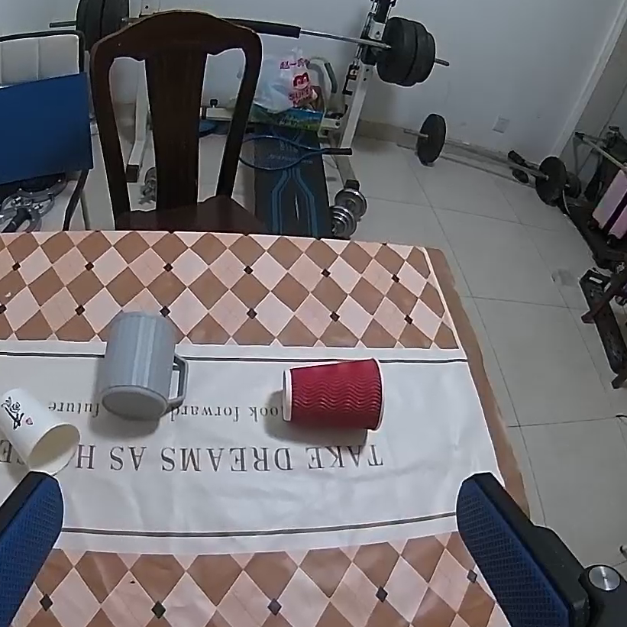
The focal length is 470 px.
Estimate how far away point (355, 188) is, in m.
2.040
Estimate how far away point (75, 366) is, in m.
0.567
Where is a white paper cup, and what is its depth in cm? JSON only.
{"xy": [44, 441], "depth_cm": 48.1}
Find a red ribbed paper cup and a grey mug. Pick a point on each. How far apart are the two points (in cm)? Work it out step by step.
Red ribbed paper cup: pixel (329, 396), depth ≈ 51.9 cm
Grey mug: pixel (138, 365), depth ≈ 49.6 cm
Gap across the image ≈ 21.1 cm
Depth gap = 51.9 − 49.6 = 2.3 cm
Straight-line distance = √(gap across the image² + depth gap²) = √(21.1² + 2.3²) = 21.2 cm
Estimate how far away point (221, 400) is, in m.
0.571
